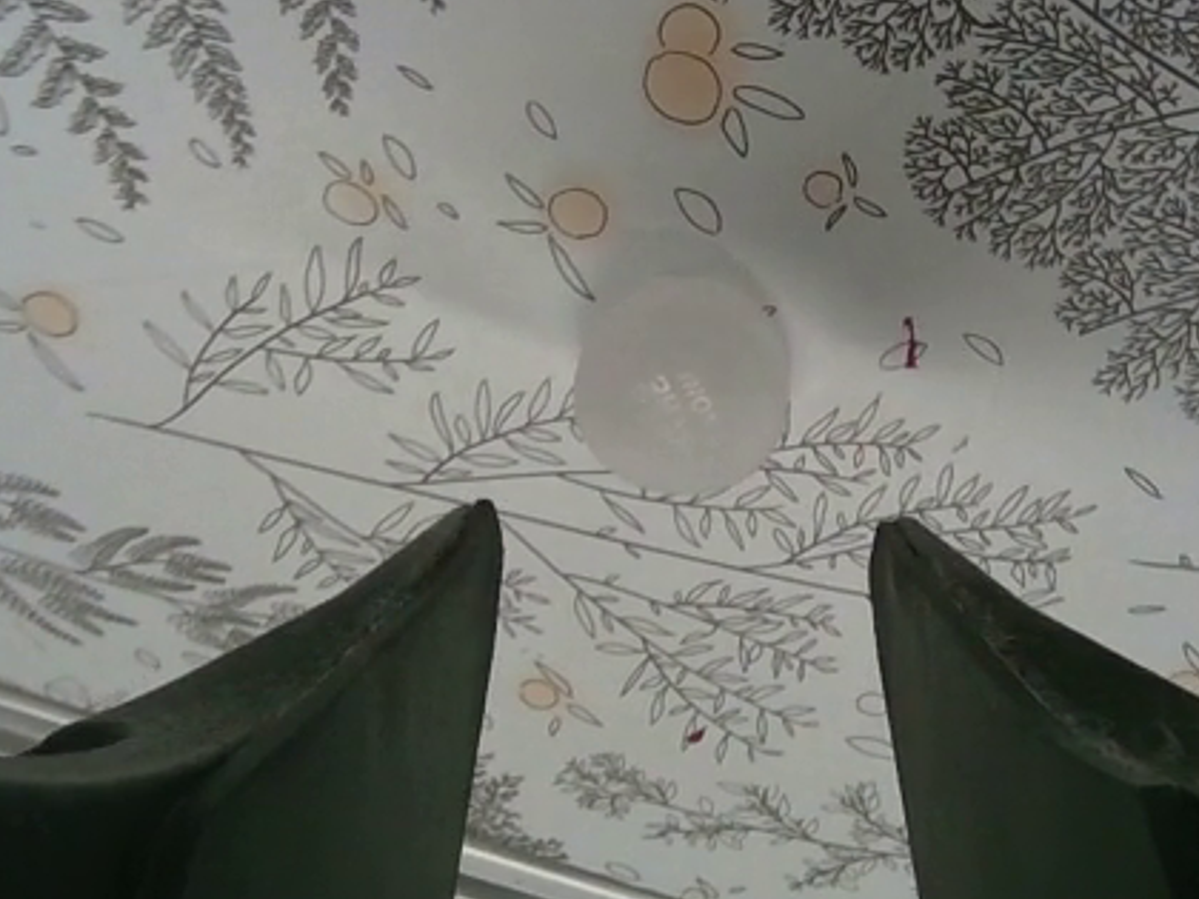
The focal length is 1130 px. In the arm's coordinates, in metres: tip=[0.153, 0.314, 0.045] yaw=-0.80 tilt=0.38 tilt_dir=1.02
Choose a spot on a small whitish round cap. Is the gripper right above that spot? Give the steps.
Small whitish round cap: at (680, 375)
Going straight down, the gripper lands at: (707, 409)
Gap right in the image ≈ -0.004 m
Gap up in the image ≈ 0.006 m
Image right, in the arm's axes = (cos(yaw), sin(yaw)) = (cos(-0.80), sin(-0.80)) = (0.697, -0.717)
Image up, in the arm's axes = (-sin(yaw), cos(yaw)) = (0.717, 0.697)
Move = gap right × image right + gap up × image up = -0.004 × (0.697, -0.717) + 0.006 × (0.717, 0.697) = (0.002, 0.007) m
New position = tip + move = (0.153, 0.314) + (0.002, 0.007) = (0.155, 0.321) m
Length of the move = √(0.002² + 0.007²) = 0.007 m
Lined up (within 0.02 m)? 0.007 < 0.02, so yes
